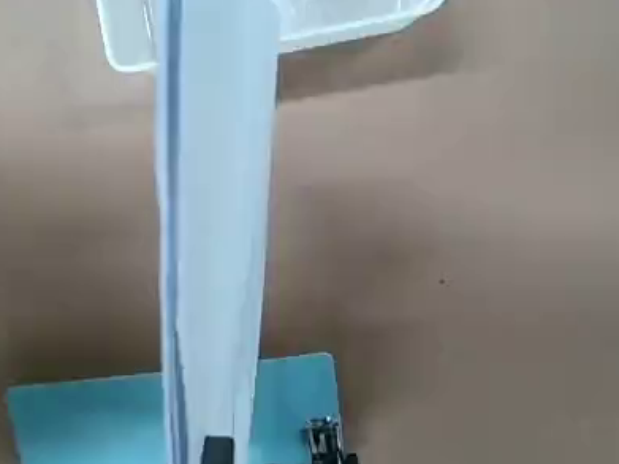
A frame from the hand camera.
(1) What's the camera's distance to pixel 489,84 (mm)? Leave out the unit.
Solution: 540
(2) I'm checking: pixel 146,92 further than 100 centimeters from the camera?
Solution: No
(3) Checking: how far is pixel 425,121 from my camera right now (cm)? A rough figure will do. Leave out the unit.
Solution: 54
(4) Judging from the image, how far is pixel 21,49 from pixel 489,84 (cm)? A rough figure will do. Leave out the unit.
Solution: 41
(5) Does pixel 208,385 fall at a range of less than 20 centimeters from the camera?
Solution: Yes
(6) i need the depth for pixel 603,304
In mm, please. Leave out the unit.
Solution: 561
